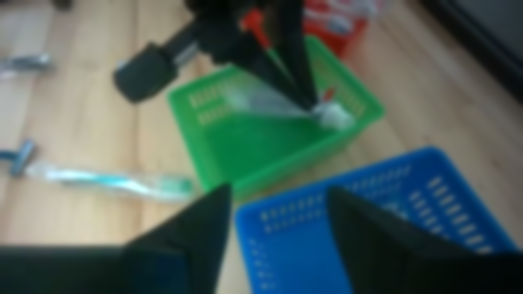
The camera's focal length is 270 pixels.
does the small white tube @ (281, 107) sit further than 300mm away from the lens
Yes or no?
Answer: no
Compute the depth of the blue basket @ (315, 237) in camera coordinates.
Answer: 214mm
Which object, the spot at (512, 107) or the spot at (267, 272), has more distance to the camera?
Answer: the spot at (512, 107)
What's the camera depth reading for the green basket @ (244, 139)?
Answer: 268mm
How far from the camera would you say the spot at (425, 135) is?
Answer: 257mm
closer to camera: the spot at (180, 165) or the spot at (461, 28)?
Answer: the spot at (180, 165)
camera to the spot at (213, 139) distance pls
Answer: 270mm
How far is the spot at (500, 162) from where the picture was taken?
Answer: 237mm
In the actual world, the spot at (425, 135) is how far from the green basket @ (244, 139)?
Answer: 177mm
